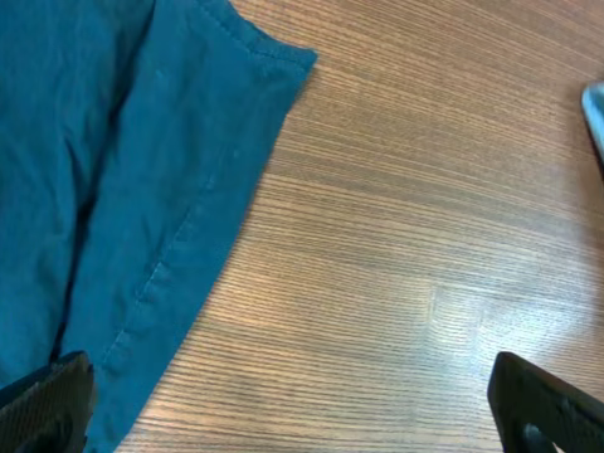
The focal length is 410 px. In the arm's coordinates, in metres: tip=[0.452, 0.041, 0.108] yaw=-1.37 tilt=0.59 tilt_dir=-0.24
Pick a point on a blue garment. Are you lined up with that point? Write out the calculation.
Blue garment: at (88, 112)
Where the gripper would land: (229, 309)
Error right in the image ≈ -0.065 m
Error up in the image ≈ 0.089 m
Image right, in the arm's axes = (cos(yaw), sin(yaw)) = (cos(-1.37), sin(-1.37)) = (0.199, -0.980)
Image up, in the arm's axes = (-sin(yaw), cos(yaw)) = (0.980, 0.199)
Move = error right × image right + error up × image up = -0.065 × (0.199, -0.980) + 0.089 × (0.980, 0.199) = (0.074, 0.081) m
Goal = tip + move = (0.452, 0.041) + (0.074, 0.081) = (0.526, 0.122) m
Length of the move = √(0.074² + 0.081²) = 0.110 m
Lined up (within 0.02 m)? 0.110 ≥ 0.02, so no
